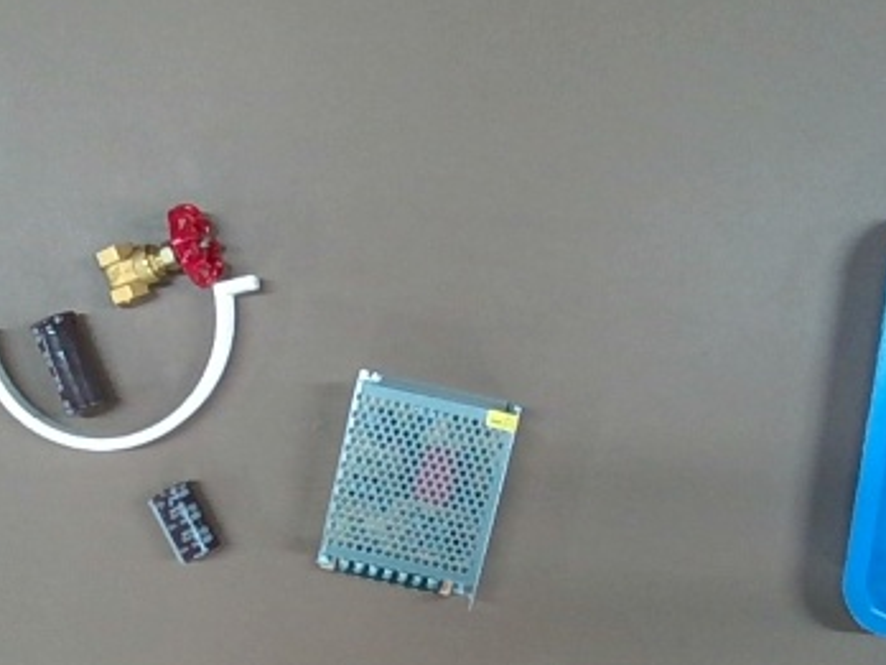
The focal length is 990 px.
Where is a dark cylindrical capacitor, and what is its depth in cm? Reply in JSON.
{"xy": [59, 332], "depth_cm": 60.8}
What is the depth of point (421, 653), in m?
0.66
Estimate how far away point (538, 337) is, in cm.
62.7
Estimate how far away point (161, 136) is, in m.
0.62
